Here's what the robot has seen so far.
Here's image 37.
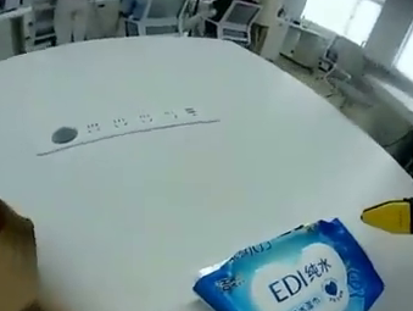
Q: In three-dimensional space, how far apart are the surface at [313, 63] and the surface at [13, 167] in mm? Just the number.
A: 4314
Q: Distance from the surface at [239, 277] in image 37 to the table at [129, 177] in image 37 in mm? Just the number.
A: 178
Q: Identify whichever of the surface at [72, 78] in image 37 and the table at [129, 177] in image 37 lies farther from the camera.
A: surface at [72, 78] in image 37
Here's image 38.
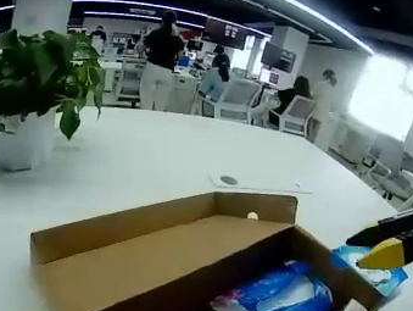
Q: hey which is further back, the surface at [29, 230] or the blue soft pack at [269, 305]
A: surface at [29, 230]
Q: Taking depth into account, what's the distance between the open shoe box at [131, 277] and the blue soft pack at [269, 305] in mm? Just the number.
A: 140
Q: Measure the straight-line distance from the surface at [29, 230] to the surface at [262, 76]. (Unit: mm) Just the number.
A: 3711
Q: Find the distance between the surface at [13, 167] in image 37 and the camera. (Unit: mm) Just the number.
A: 274
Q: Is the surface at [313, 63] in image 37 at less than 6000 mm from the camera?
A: yes
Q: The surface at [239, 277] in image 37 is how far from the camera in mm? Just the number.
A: 186
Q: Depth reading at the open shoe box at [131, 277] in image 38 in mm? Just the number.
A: 200
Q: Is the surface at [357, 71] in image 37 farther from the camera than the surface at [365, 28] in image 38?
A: no
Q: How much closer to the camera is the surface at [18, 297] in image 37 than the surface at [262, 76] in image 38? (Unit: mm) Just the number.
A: 3521
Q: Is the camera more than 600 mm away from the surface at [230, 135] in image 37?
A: no
